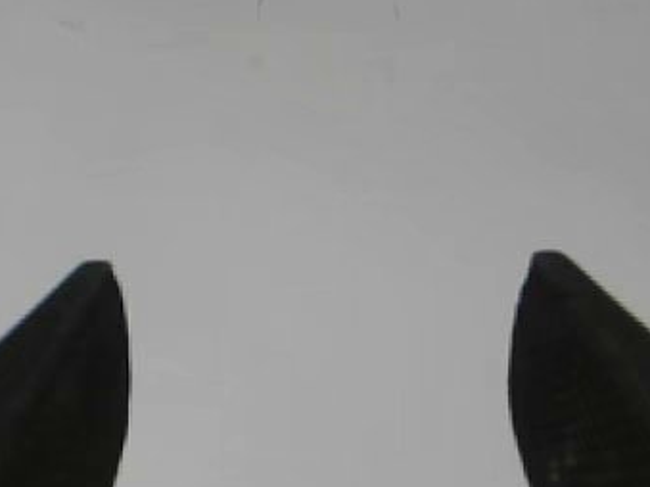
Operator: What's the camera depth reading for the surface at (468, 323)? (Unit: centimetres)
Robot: 35.9
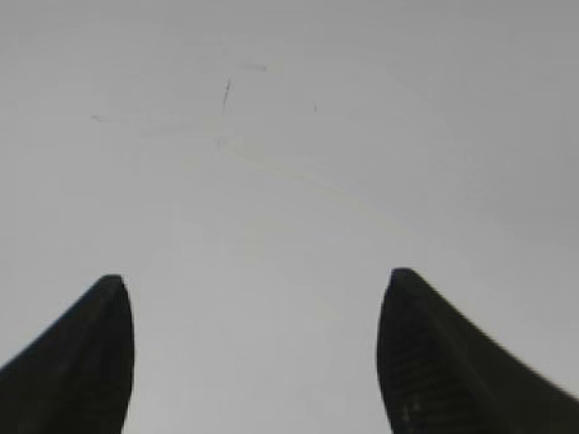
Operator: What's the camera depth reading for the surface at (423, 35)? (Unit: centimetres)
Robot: 50.5
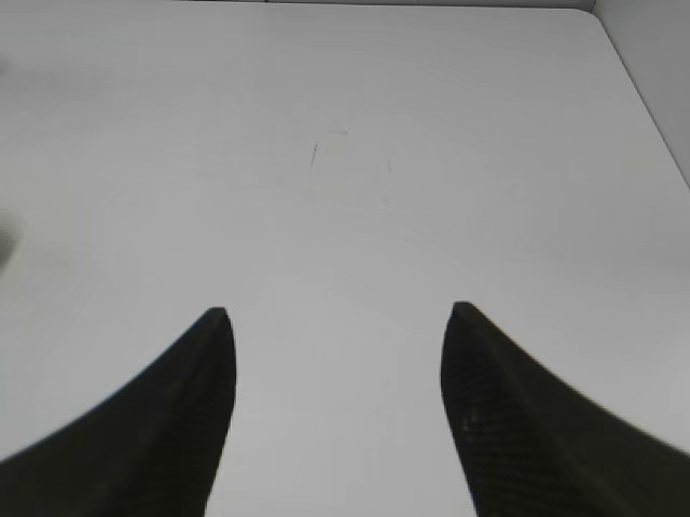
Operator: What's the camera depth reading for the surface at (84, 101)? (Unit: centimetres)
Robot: 50.6
